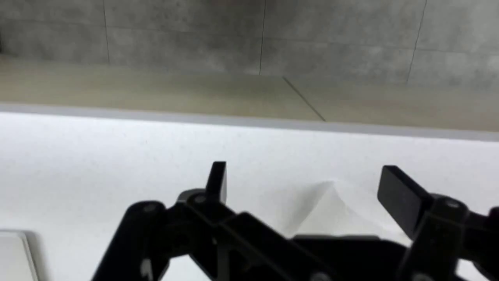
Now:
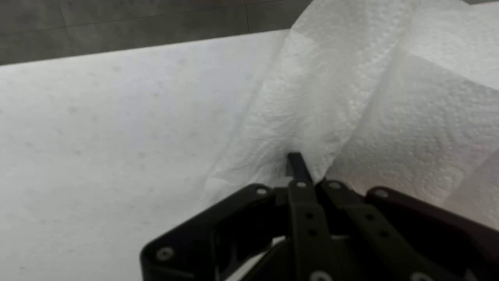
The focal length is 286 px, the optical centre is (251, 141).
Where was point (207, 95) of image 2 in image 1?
[247, 153]
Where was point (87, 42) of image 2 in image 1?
[122, 42]
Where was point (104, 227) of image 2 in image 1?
hidden
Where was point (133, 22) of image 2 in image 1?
[165, 34]
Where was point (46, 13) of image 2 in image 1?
[91, 12]
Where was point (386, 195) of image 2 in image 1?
on the gripper
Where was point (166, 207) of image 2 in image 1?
hidden
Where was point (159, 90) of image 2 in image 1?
[225, 147]
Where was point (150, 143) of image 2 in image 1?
hidden
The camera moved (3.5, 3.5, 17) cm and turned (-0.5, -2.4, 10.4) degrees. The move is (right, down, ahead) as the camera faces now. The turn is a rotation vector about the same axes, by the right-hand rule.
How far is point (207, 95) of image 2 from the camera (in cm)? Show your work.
Same point in image 1: (247, 153)
Lens distortion: small
With the camera's turn undone = (247, 153) rotated by (0.5, 2.4, -10.4) degrees = (261, 150)
Shift in y = 150 - 95 = 55 px
Pixels from centre = 150 - 141 = 9 px
Depth = (focal length * move down - pixels from centre * move ahead) / shift = (286 * 3.5 - 9 * 17) / 55 = (1001 - 153) / 55 = 848 / 55 = 15.4 cm
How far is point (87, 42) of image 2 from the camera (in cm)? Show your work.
Same point in image 1: (122, 42)
Lens distortion: small
With the camera's turn undone = (122, 42) rotated by (0.5, 2.4, -10.4) degrees = (120, 65)
Shift in x = 120 - 87 = 33 px
Pixels from centre = 120 - 251 = -131 px
Depth = (focal length * move right - pixels from centre * move ahead) / shift = (286 * 3.5 - (-131) * 17) / 33 = (1001 - (-2227)) / 33 = 3228 / 33 = 97.8 cm
